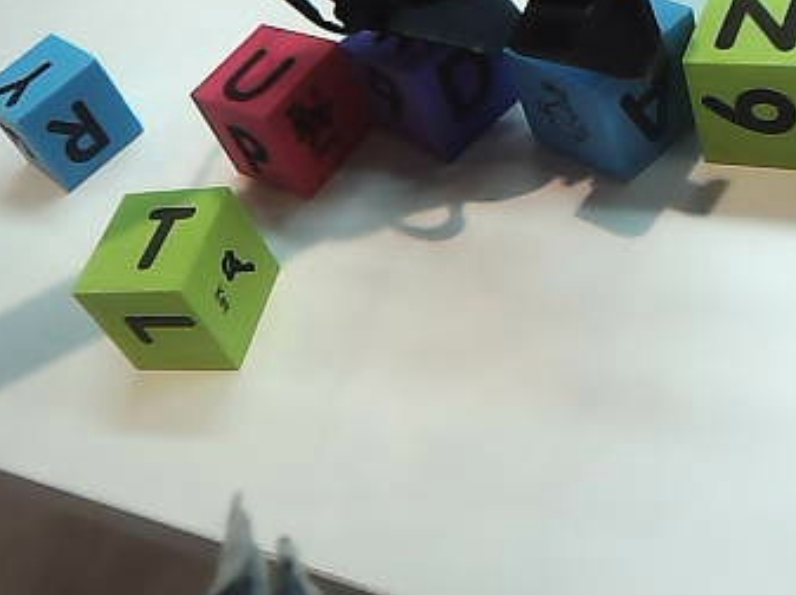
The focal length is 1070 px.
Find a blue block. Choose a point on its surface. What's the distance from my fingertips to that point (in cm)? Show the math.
Where the fingertips would meet: pixel (264, 574), depth ≈ 9.6 cm
Blue block: pixel (55, 100), depth ≈ 51.7 cm
Ahead = object depth - fingertip depth = 51.7 - 9.6 = 42.1 cm
Right of the fingertips ≈ -14.0 cm
Down from the fingertips ≈ -6.4 cm
Straight-line distance = sqrt(ahead^2 + right^2 + down^2) = sqrt(42.1^2 + (-14.0)^2 + (-6.4)^2) = 44.8 cm
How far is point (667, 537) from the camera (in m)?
0.306
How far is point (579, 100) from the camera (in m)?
0.392
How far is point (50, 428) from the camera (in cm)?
42.7
